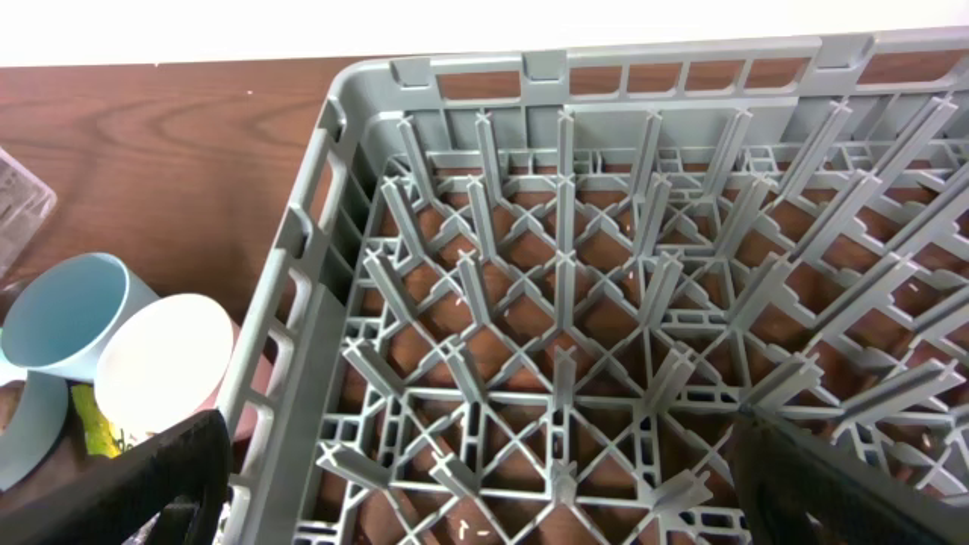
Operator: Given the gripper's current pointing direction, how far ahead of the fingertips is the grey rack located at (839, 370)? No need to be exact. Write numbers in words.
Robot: seventeen centimetres
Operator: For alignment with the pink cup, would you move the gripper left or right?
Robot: left
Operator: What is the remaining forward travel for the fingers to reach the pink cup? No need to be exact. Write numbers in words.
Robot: fifteen centimetres
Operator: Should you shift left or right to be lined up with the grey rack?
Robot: right
